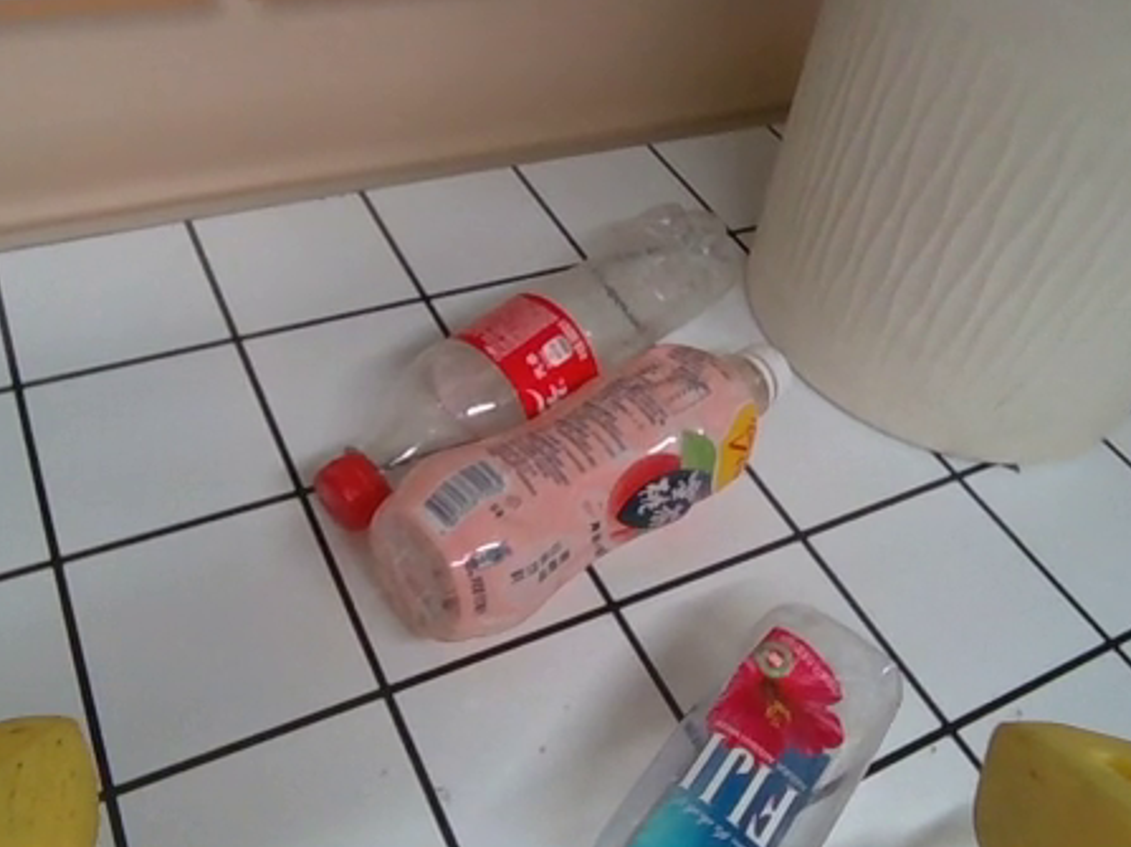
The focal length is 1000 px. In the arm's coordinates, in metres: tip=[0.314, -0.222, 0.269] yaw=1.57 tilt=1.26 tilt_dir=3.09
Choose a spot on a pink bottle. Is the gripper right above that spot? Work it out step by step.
Pink bottle: at (565, 489)
Where the gripper would land: below the image
Offset right in the image ≈ 0.044 m
Offset up in the image ≈ 0.204 m
Image right, in the arm's axes = (cos(yaw), sin(yaw)) = (cos(1.57), sin(1.57)) = (0.001, 1.000)
Image up, in the arm's axes = (-sin(yaw), cos(yaw)) = (-1.000, 0.001)
Move = offset right × image right + offset up × image up = 0.044 × (0.001, 1.000) + 0.204 × (-1.000, 0.001) = (-0.204, 0.044) m
New position = tip + move = (0.314, -0.222) + (-0.204, 0.044) = (0.110, -0.178) m
Distance to move = √((-0.204)² + 0.044²) = 0.209 m
Lined up (within 0.02 m)? 0.209 ≥ 0.02, so no
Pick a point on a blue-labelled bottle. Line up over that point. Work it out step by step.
Blue-labelled bottle: at (767, 792)
Where the gripper would land: below the image
Offset right in the image ≈ 0.106 m
Offset up in the image ≈ 0.093 m
Image right, in the arm's axes = (cos(yaw), sin(yaw)) = (cos(1.57), sin(1.57)) = (0.001, 1.000)
Image up, in the arm's axes = (-sin(yaw), cos(yaw)) = (-1.000, 0.001)
Move = offset right × image right + offset up × image up = 0.106 × (0.001, 1.000) + 0.093 × (-1.000, 0.001) = (-0.093, 0.106) m
New position = tip + move = (0.314, -0.222) + (-0.093, 0.106) = (0.221, -0.116) m
Distance to move = √((-0.093)² + 0.106²) = 0.141 m
Lined up before the move (within 0.02 m)? 0.141 ≥ 0.02, so no
